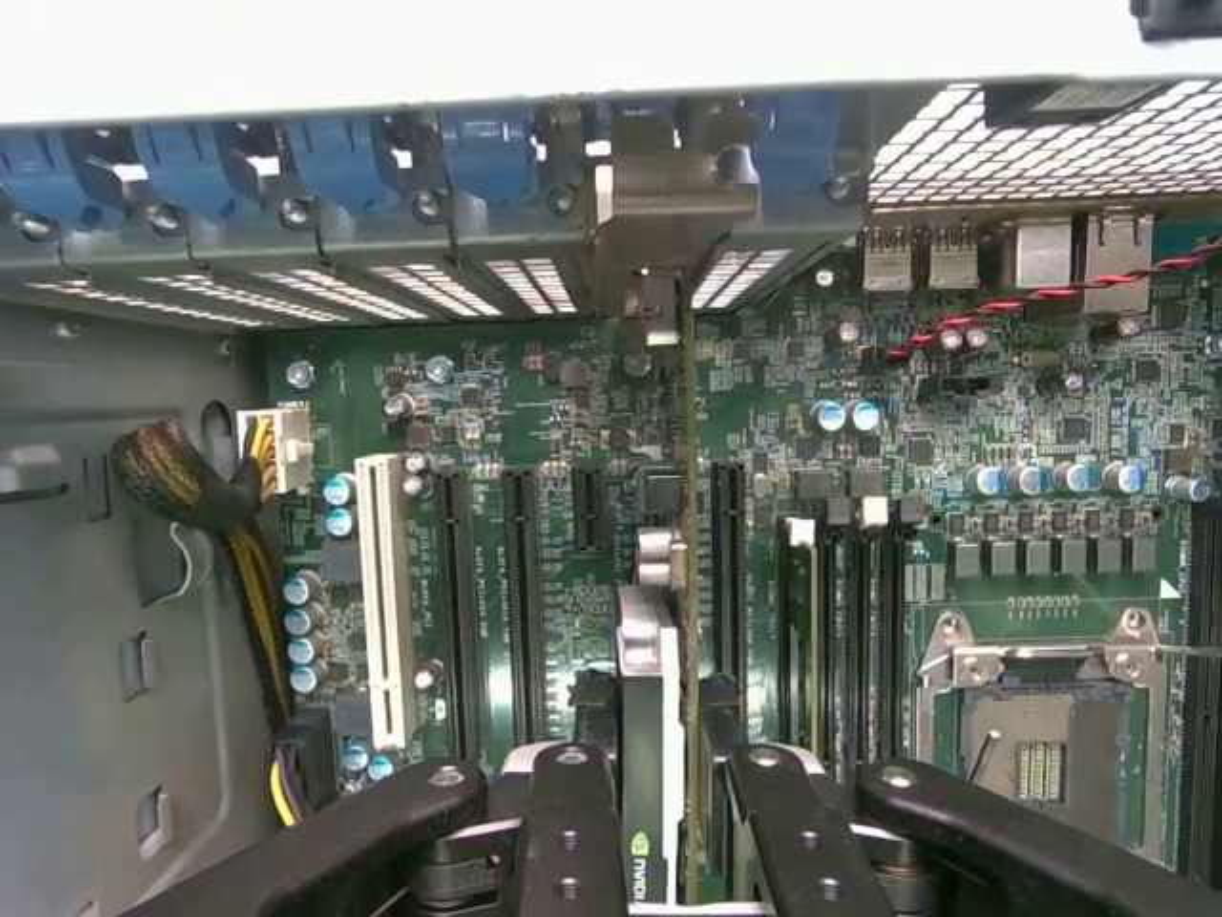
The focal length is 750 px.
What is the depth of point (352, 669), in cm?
23.2
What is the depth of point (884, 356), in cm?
20.6
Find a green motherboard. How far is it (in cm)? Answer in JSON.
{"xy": [957, 639], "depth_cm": 22.7}
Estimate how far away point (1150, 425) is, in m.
0.222
